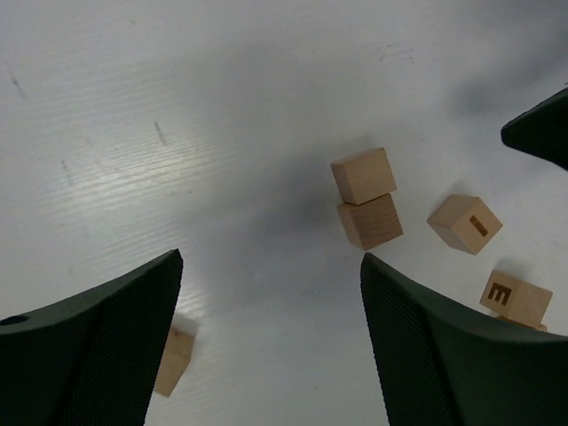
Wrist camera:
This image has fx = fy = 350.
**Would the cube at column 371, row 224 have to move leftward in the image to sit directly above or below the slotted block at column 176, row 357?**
Yes

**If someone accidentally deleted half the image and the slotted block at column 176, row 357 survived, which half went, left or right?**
Right

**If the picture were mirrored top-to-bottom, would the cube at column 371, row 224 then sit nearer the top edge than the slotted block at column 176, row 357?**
No

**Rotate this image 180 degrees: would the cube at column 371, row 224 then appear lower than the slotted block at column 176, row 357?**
Yes

